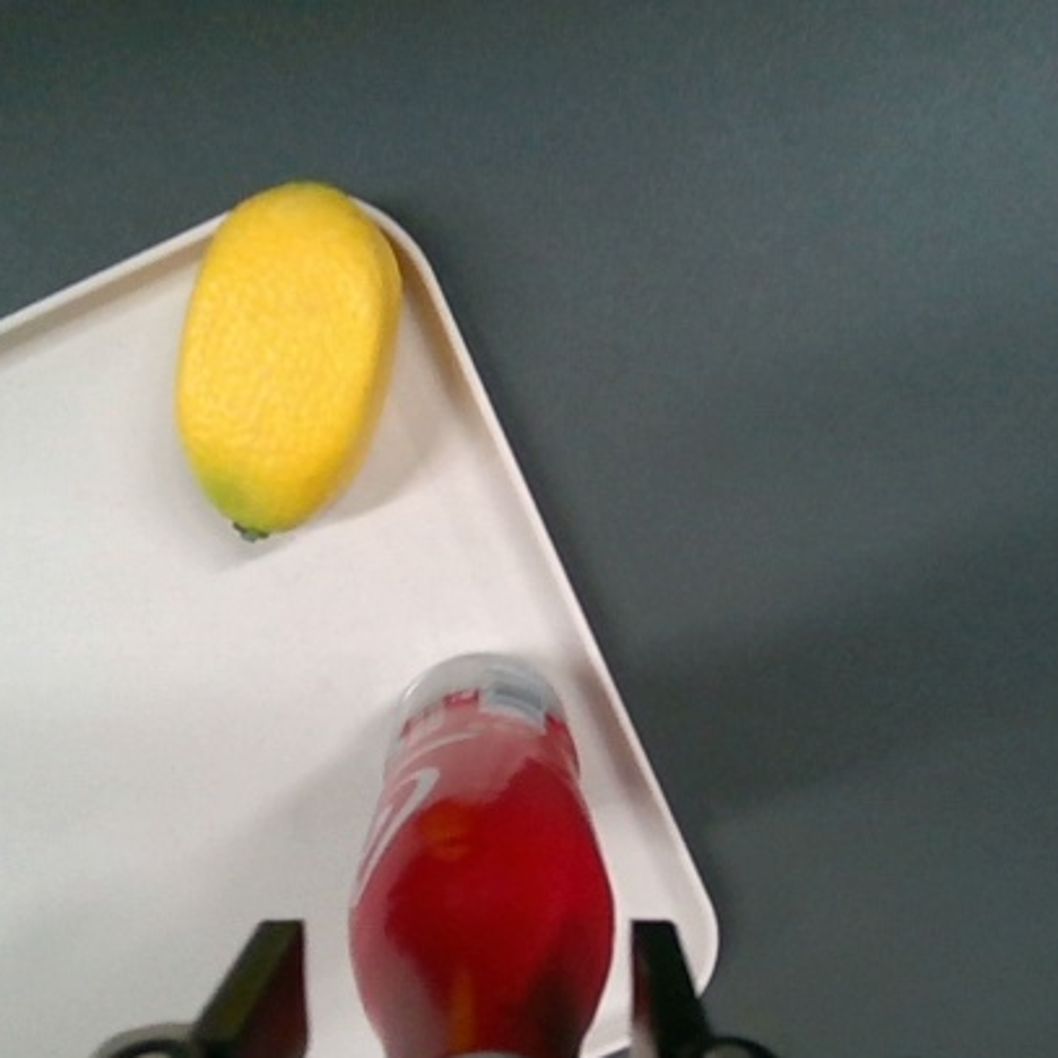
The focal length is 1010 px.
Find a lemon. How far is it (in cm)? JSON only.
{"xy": [292, 313], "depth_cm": 22.3}
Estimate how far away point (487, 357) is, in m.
0.273
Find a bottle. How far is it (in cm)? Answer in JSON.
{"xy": [484, 903], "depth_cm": 15.5}
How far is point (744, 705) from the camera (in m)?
0.299
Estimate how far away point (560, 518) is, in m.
0.283
